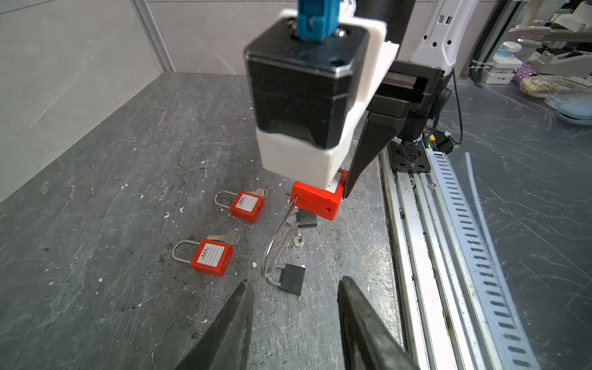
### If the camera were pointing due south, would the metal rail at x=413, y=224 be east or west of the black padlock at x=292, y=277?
West

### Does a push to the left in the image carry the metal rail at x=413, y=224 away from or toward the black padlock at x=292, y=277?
Toward

